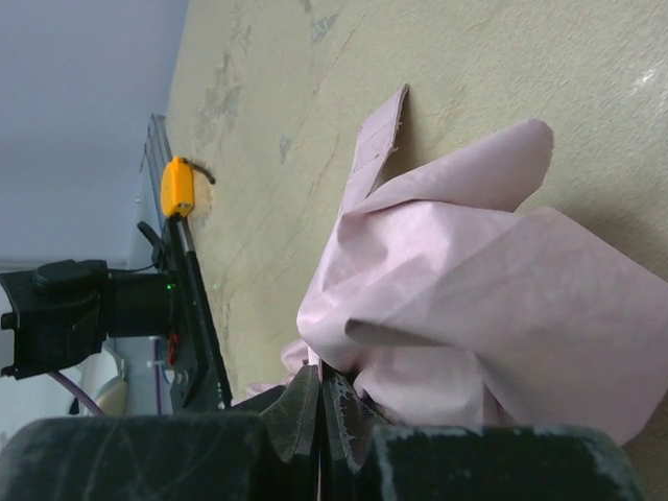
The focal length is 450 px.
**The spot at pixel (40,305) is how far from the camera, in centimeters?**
35.4 centimeters.

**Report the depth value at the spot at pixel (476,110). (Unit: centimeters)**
15.7 centimeters.

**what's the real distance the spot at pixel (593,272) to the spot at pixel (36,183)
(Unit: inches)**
28.0 inches.

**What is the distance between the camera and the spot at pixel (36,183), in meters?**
0.620 meters.

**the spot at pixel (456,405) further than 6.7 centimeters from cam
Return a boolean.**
True

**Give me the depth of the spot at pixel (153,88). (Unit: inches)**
23.2 inches.

